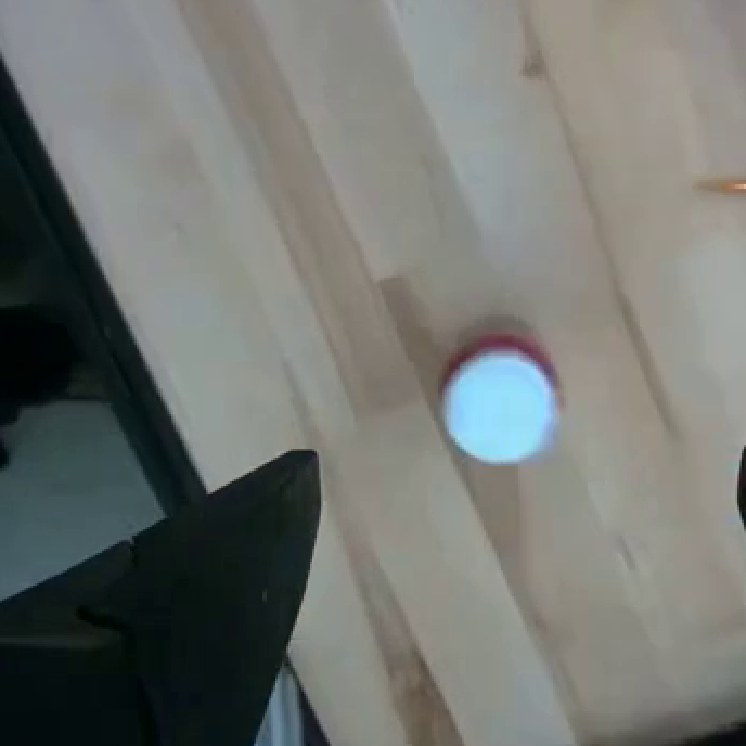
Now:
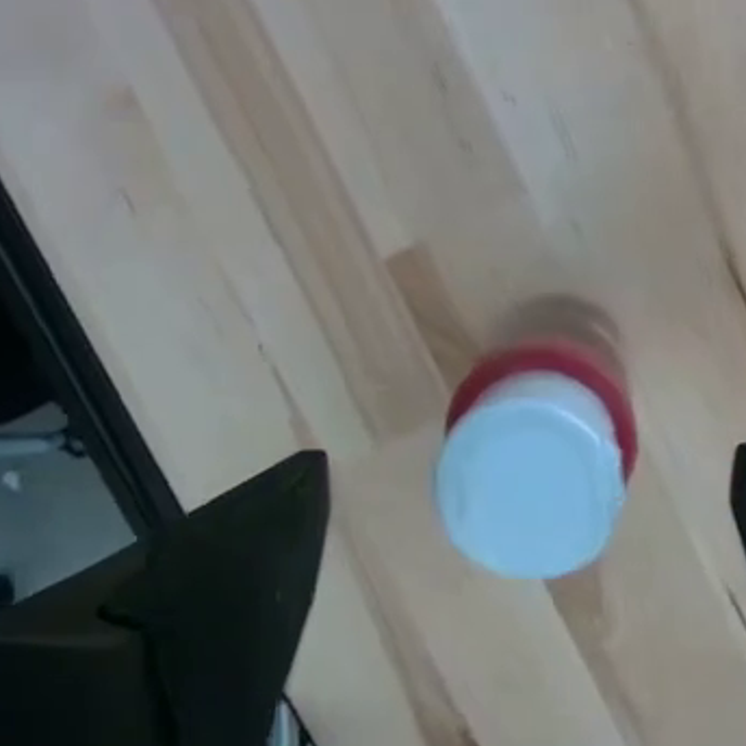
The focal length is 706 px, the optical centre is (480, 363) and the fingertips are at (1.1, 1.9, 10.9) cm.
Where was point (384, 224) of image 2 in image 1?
[378, 259]
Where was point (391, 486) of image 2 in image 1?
[373, 453]
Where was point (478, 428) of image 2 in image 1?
[469, 384]
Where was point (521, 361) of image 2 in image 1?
[489, 344]
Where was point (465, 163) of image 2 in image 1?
[441, 221]
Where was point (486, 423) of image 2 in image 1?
[475, 381]
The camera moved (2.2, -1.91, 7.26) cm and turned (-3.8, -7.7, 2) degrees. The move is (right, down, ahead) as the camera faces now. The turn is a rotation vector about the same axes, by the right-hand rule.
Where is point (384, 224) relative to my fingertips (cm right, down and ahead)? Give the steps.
Same point in image 1: (378, 259)
Lens distortion: small
With the camera's turn undone = (378, 259) rotated by (3.8, 7.7, -2) degrees = (469, 214)
Disparity in x = 469 - 384 = 85 px
Pixels from centre = 469 - 480 = -11 px
Depth = (focal length * move right - pixels from centre * move ahead) / disparity = (706 * 2.2 - (-11) * 7.26) / 85 = (1553.2 - (-79.86)) / 85 = 1633.06 / 85 = 19.2 cm
Right of the camera = (x - centre x) * depth / focal length = (384 - 480) * 19.2 / 706 = -2.6 cm
Down from the camera = (y - centre y) * depth / focal length = (224 - 363) * 19.2 / 706 = -3.8 cm
From the fingertips = (right, down, depth) - fingertips = (-2.6, -3.8, 19.2) - (1.1, 1.9, 10.9) = (-3.7, -5.7, 8.3) cm
Between the fingers? no
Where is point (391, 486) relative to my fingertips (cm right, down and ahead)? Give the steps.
Same point in image 1: (373, 453)
Lens distortion: small
With the camera's turn undone = (373, 453) rotated by (3.8, 7.7, -2) degrees = (471, 407)
Disparity in x = 471 - 391 = 80 px
Pixels from centre = 471 - 480 = -9 px
Depth = (focal length * move right - pixels from centre * move ahead) / disparity = (706 * 2.2 - (-9) * 7.26) / 80 = (1553.2 - (-65.34)) / 80 = 1618.54 / 80 = 20.2 cm
Right of the camera = (x - centre x) * depth / focal length = (391 - 480) * 20.2 / 706 = -2.5 cm
Down from the camera = (y - centre y) * depth / focal length = (486 - 363) * 20.2 / 706 = 3.5 cm
From the fingertips = (right, down, depth) - fingertips = (-2.5, 3.5, 20.2) - (1.1, 1.9, 10.9) = (-3.6, 1.6, 9.3) cm
Between the fingers? no
